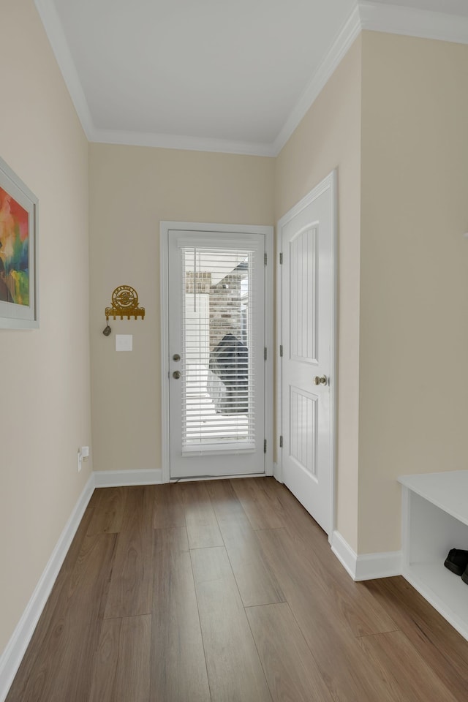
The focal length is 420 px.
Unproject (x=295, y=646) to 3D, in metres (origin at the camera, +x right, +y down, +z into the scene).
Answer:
(0.24, 1.15, 1.65)

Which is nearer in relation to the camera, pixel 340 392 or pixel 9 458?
pixel 9 458

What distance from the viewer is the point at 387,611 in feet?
6.06

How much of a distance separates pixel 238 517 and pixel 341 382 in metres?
1.19

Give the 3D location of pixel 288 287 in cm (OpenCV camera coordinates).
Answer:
(41, -48, 319)

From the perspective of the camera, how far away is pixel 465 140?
2.11m

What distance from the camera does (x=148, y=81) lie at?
2.59 meters

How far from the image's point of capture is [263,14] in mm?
2045

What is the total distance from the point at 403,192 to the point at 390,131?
30 cm

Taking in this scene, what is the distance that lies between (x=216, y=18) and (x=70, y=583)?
2.84 m

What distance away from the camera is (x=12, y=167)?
5.21 feet

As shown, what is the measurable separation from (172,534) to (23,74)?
242 centimetres

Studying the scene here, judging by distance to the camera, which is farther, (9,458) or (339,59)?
(339,59)

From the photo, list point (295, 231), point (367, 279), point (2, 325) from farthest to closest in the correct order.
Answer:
point (295, 231), point (367, 279), point (2, 325)

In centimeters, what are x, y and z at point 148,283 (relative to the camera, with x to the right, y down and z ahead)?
(-67, -53, 333)

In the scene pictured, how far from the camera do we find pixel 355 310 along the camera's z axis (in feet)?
6.84

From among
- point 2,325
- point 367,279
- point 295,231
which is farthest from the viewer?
point 295,231

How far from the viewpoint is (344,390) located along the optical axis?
2217 mm

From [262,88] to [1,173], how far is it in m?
1.90

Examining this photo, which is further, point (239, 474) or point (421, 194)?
point (239, 474)

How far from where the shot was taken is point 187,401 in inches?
133

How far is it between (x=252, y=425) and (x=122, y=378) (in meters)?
1.11

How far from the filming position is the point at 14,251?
1.58 m
